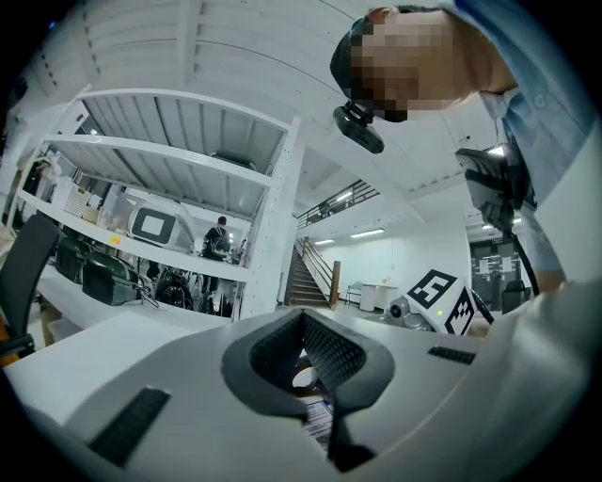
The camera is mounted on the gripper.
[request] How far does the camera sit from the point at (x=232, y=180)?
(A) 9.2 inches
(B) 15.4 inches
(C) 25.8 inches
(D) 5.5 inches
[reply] C
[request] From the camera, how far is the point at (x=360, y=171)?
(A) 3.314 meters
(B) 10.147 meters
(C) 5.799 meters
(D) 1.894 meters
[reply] D
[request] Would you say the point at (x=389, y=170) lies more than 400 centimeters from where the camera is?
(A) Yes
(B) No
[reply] B
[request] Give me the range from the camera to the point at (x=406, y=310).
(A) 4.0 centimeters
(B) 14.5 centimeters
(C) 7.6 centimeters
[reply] B
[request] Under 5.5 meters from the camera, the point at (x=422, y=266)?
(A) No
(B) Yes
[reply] B
